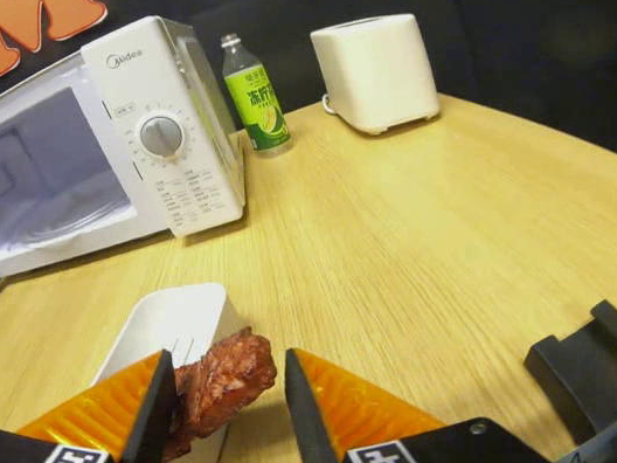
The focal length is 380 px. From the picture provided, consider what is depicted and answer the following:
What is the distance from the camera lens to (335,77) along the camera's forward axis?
0.480m

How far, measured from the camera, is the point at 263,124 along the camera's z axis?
508mm

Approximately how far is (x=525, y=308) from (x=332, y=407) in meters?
0.160

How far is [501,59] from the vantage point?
0.653 m

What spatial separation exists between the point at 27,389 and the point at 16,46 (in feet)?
2.495

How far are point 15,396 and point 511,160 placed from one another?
55.5cm

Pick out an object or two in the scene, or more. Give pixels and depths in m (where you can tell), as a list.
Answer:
- white dish [177, 323]
- green bottle [256, 96]: 0.483 m
- white box-shaped appliance [378, 71]: 0.409 m
- white microwave [163, 136]: 0.304 m

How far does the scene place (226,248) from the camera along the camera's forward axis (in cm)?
36.8

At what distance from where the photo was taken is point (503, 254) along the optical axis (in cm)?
25.0

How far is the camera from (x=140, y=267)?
0.377m

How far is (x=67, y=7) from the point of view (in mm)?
490

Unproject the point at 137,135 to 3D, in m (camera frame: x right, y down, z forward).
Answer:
(-0.155, -0.099, 0.301)

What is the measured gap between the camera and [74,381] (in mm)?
240

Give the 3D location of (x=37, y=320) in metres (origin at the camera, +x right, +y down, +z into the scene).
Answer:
(-0.293, 0.127, 0.324)

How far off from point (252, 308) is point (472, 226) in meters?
0.193

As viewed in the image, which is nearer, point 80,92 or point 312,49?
point 80,92

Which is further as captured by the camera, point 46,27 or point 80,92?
point 46,27
